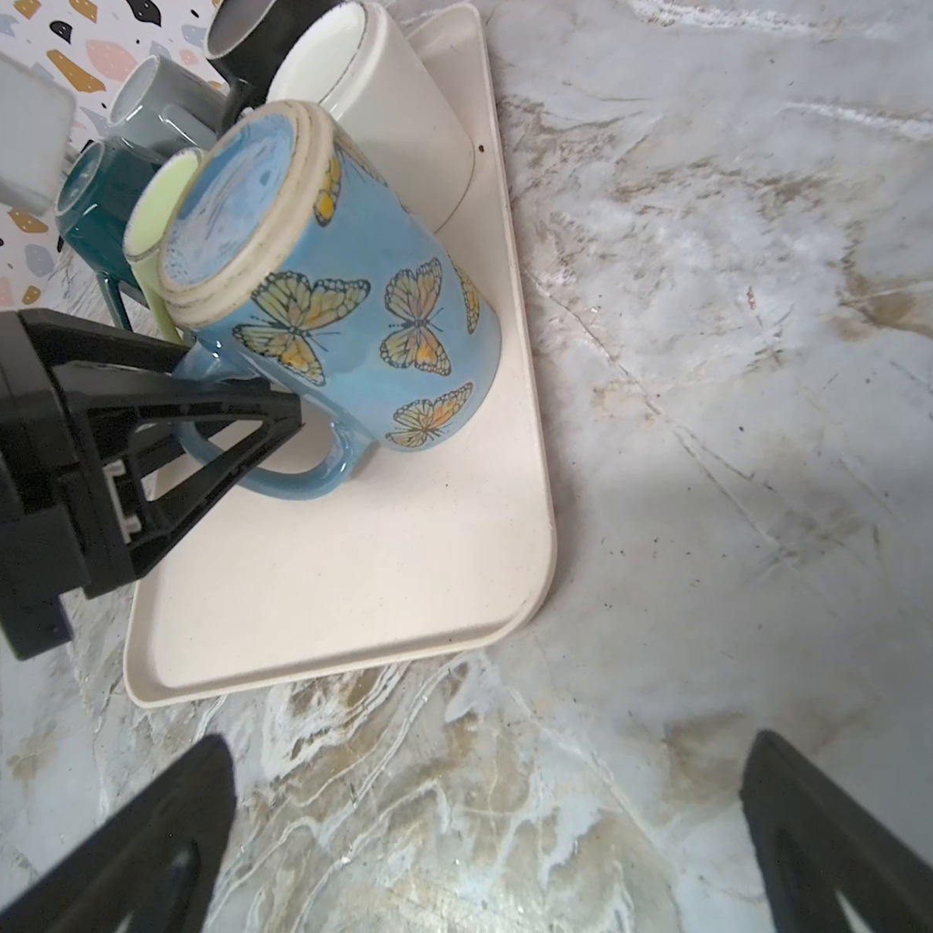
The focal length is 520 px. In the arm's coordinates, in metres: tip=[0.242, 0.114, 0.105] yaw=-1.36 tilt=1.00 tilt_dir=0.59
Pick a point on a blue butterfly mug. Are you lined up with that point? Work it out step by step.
Blue butterfly mug: pixel (317, 289)
Going straight down, the gripper lands at: (638, 745)
Offset right in the picture ≈ -0.061 m
Offset up in the picture ≈ 0.123 m
Picture right, in the arm's axes = (cos(yaw), sin(yaw)) = (cos(-1.36), sin(-1.36)) = (0.209, -0.978)
Picture up, in the arm's axes = (-sin(yaw), cos(yaw)) = (0.978, 0.209)
Move = offset right × picture right + offset up × picture up = -0.061 × (0.209, -0.978) + 0.123 × (0.978, 0.209) = (0.108, 0.085) m
Target = tip + move = (0.242, 0.114) + (0.108, 0.085) = (0.350, 0.199) m
Distance to move = √(0.108² + 0.085²) = 0.137 m
Lined up (within 0.02 m)? 0.137 ≥ 0.02, so no
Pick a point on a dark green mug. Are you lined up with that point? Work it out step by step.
Dark green mug: pixel (115, 166)
Going straight down, the gripper lands at: (638, 745)
Offset right in the picture ≈ -0.214 m
Offset up in the picture ≈ 0.253 m
Picture right, in the arm's axes = (cos(yaw), sin(yaw)) = (cos(-1.36), sin(-1.36)) = (0.209, -0.978)
Picture up, in the arm's axes = (-sin(yaw), cos(yaw)) = (0.978, 0.209)
Move = offset right × picture right + offset up × picture up = -0.214 × (0.209, -0.978) + 0.253 × (0.978, 0.209) = (0.203, 0.262) m
Target = tip + move = (0.242, 0.114) + (0.203, 0.262) = (0.445, 0.376) m
Distance to move = √(0.203² + 0.262²) = 0.331 m
Lined up (within 0.02 m)? 0.331 ≥ 0.02, so no
